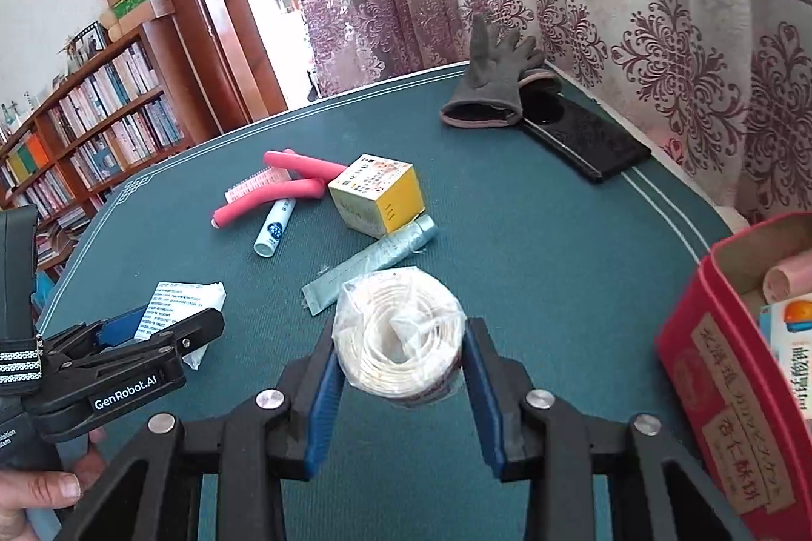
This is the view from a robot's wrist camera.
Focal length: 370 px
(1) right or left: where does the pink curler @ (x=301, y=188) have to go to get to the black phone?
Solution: right
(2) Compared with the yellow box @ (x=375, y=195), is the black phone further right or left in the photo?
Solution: right
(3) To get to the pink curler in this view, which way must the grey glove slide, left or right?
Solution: left
